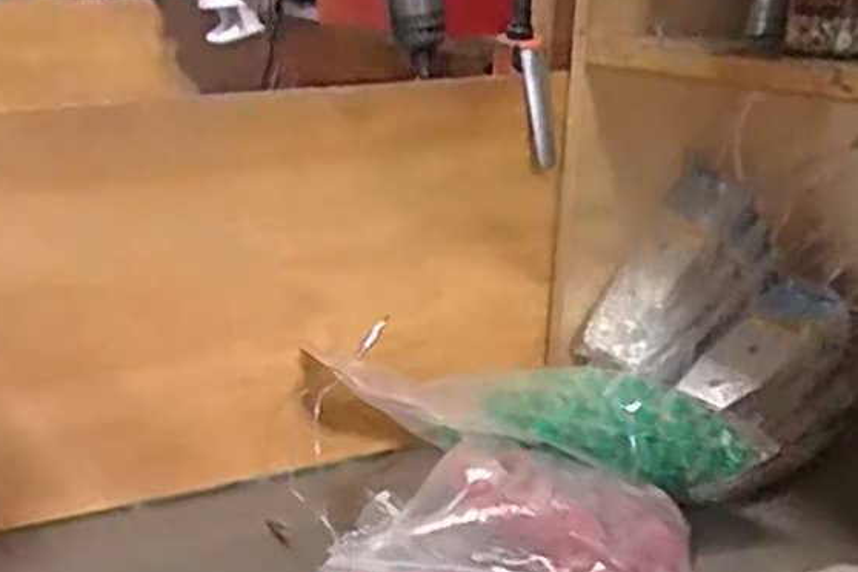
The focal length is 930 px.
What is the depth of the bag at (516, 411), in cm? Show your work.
Opposite edges: (310, 360), (761, 457)
Physical size ≈ 31.3 cm
Size in the image = √((761 − 310)² + (457 − 360)²) = 461 px
Distance = focal length × physical size ÷ size in the image = 930 × 31.3 ÷ 461 = 63.1 cm
